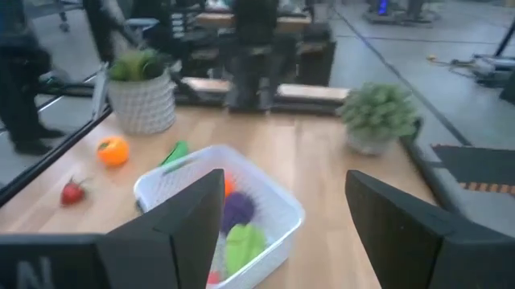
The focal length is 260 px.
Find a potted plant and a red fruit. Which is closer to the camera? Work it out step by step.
Potted plant: pixel (376, 112), depth ≈ 48.5 cm
Red fruit: pixel (72, 193), depth ≈ 41.5 cm
Depths: 41.5 < 48.5
Answer: red fruit
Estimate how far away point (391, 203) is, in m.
0.076
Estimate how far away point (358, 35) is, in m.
4.914
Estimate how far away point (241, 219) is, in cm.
37.0
